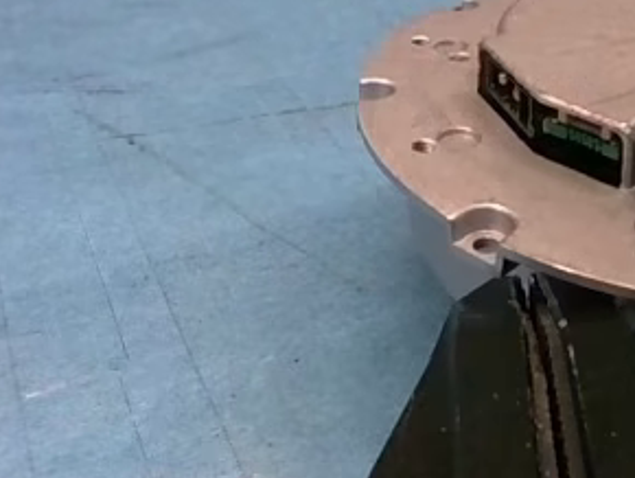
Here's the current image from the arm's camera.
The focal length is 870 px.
Is the spot at (570,145) nearer than 8 cm to the camera or not? Write 1 for yes and 0 for no.
0
Please determine whether the spot at (281,244) is closer to the camera than the spot at (618,472). Write 1 for yes and 0 for no.
0
Depth to the spot at (528,165), please.
Looks like 10.2 cm.
Distance of the spot at (86,277) from the lens?
About 15.5 cm.
What's the distance to the spot at (49,312) from the camera position?
Roughly 14.9 cm from the viewpoint.
